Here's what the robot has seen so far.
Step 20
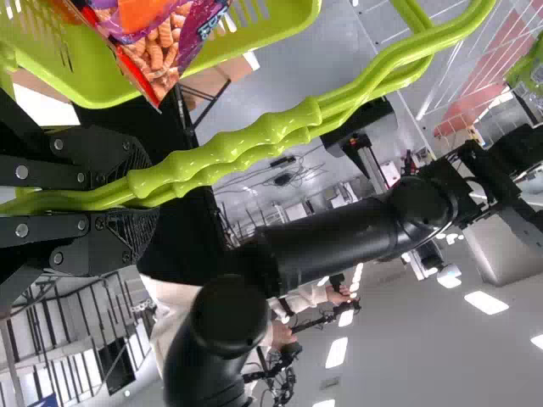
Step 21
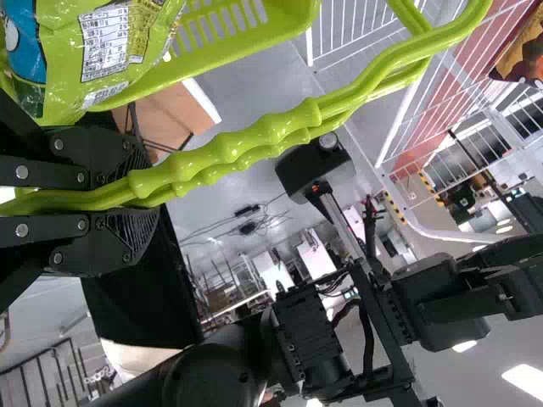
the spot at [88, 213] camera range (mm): 141
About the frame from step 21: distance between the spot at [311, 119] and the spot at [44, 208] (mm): 121
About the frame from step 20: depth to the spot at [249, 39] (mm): 367
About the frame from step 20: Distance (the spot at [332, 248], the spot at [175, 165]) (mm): 247
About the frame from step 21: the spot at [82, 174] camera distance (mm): 142
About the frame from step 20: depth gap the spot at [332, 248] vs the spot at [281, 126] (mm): 202
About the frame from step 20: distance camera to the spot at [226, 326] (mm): 317
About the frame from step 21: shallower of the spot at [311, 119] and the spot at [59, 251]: spot at [59, 251]
